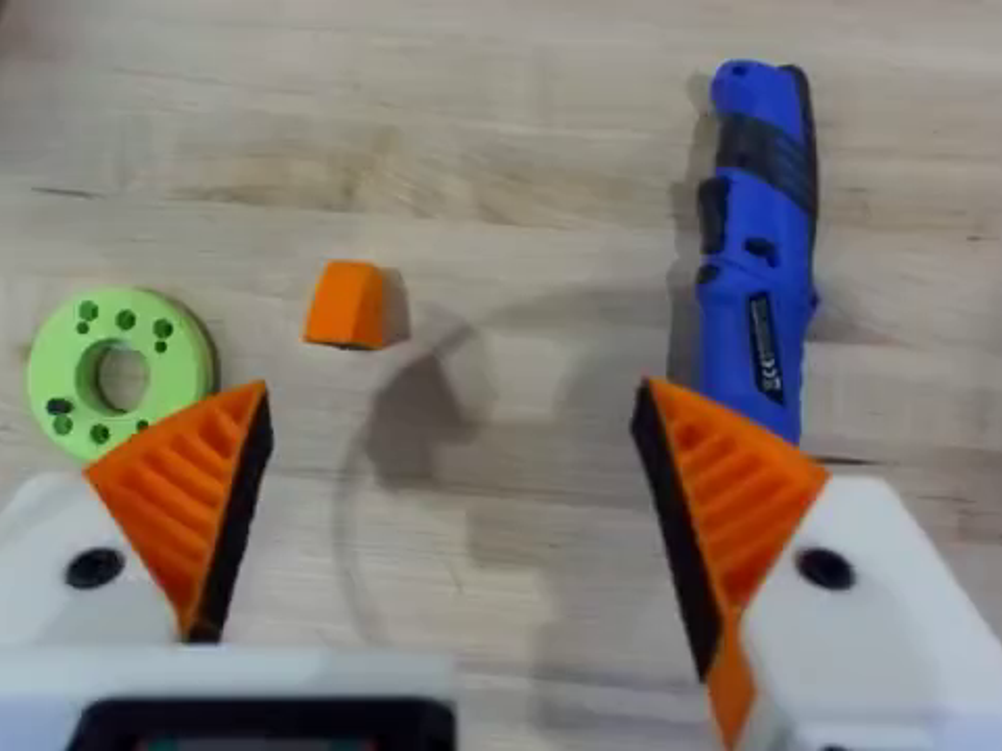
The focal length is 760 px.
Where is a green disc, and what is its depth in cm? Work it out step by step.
Location: (113, 316)
Edge pixels: (32, 408), (190, 318)
Apparent span = sqrt((190 - 32)^2 + (408 - 318)^2) = 182 px
True span: about 9.0 cm
Distance from the camera = focal length * true span / apparent span = 760 * 9.0 / 182 = 37.6 cm
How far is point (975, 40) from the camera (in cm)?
37.6
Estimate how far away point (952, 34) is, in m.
0.377
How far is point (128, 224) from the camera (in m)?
0.396
